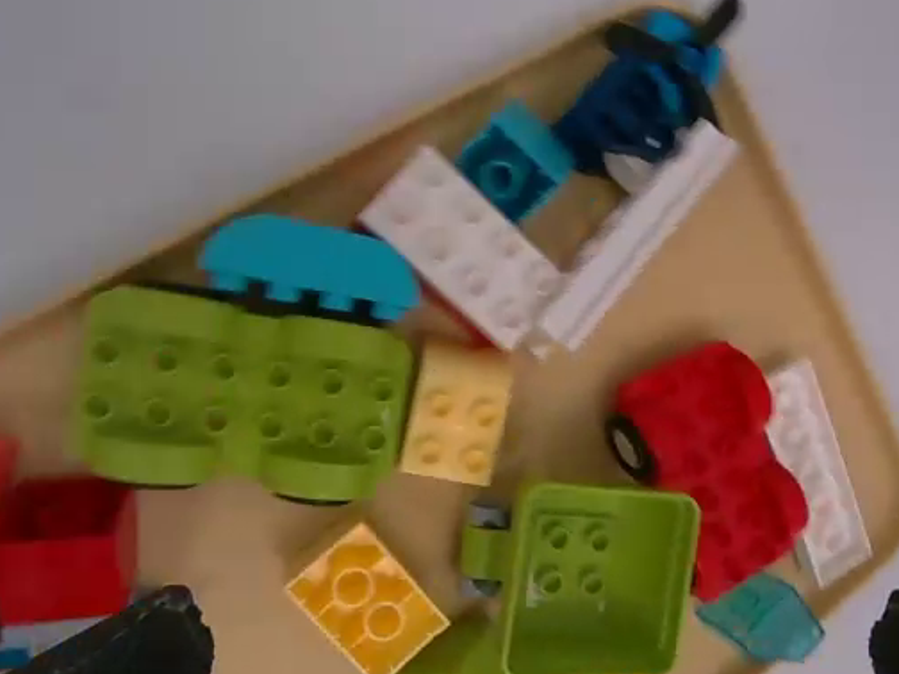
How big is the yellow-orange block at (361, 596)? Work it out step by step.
True span ~ 4.9 cm
Edges: (321, 552), (414, 655)
Span in pixels = sqrt((414 - 321)**2 + (655 - 552)**2) = 139 px
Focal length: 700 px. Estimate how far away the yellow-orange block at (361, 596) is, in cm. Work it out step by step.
Distance from the camera = focal length * true span / span in pixels = 700 * 4.9 / 139 = 24.7 cm
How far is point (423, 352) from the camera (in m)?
0.248
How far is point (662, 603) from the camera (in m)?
0.251
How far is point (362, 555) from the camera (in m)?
0.232
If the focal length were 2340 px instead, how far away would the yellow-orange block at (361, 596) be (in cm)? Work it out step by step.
Distance from the camera = focal length * true span / span in pixels = 2340 * 4.9 / 139 = 82.5 cm
